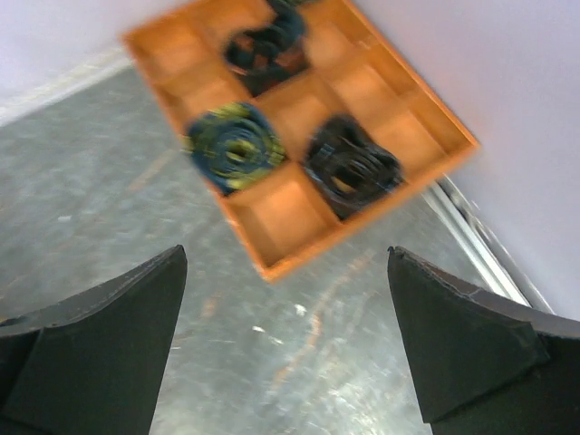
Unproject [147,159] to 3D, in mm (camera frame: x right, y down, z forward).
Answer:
(-171, -71, 424)

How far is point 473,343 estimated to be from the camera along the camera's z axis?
81mm

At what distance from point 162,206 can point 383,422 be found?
0.32 metres

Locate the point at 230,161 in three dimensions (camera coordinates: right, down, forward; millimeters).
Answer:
(-63, -60, 374)

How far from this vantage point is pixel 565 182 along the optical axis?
29.9 cm

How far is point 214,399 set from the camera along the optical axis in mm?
343

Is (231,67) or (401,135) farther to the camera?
(401,135)

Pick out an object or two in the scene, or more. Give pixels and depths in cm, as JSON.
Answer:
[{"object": "orange compartment tray", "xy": [299, 258], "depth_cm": 33.7}]

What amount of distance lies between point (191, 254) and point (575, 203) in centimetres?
36.7

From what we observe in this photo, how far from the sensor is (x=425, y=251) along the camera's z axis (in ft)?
1.25

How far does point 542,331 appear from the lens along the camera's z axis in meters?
0.07

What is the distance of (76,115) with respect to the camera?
1.461 feet

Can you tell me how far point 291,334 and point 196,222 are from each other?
0.528 ft

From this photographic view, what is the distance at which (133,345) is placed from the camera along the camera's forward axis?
0.327 ft

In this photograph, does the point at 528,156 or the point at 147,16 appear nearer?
the point at 528,156

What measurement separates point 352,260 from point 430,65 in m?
0.22

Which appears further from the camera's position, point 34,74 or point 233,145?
point 34,74

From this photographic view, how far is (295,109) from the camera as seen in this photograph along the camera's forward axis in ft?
1.41
